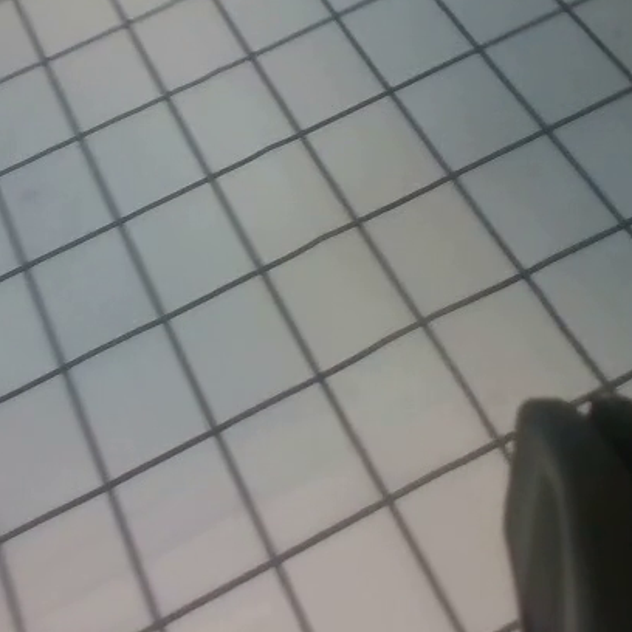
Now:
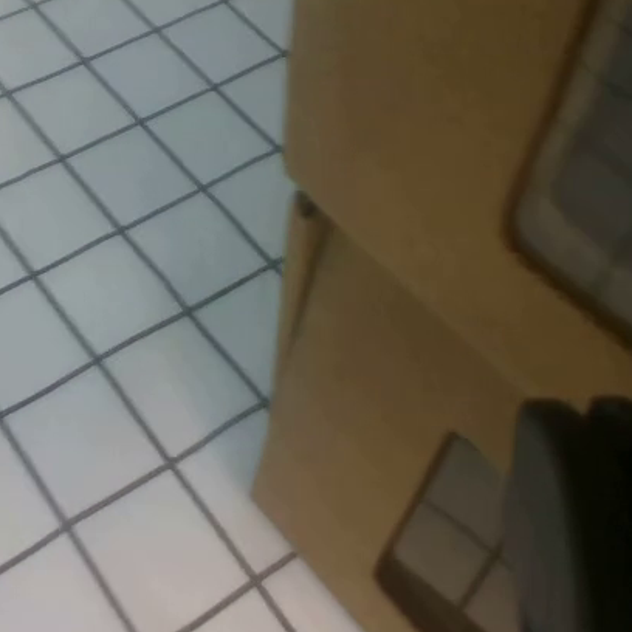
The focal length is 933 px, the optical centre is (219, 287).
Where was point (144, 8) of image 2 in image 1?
out of view
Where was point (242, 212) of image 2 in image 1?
out of view
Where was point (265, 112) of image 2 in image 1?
out of view
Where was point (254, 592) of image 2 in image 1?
out of view
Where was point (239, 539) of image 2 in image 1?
out of view
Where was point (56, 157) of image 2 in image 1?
out of view
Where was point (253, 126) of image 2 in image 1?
out of view
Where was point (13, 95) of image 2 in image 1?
out of view
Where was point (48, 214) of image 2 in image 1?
out of view
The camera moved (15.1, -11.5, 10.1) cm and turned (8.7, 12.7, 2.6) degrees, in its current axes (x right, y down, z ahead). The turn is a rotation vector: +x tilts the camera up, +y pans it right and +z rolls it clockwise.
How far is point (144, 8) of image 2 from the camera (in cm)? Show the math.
In image 1: out of view, so can't triangulate
Depth by eye ≈ 47.9 cm
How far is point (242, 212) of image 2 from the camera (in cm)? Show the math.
In image 1: out of view, so can't triangulate
Depth by eye ≈ 40.1 cm
